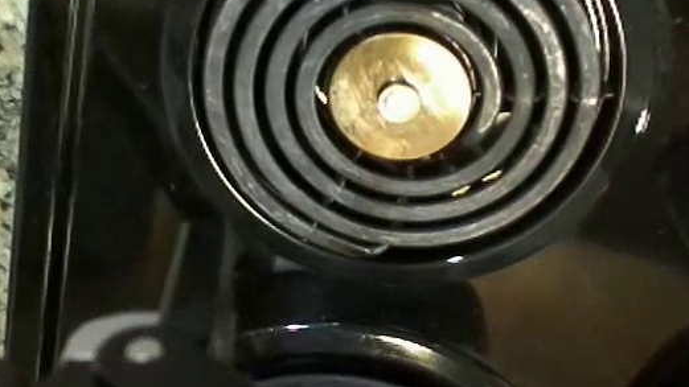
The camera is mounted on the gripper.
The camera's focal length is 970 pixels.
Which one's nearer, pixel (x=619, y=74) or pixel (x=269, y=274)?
pixel (x=619, y=74)
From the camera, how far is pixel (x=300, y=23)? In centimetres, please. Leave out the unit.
35.0
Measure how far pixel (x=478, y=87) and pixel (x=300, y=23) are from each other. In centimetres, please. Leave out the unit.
7.0
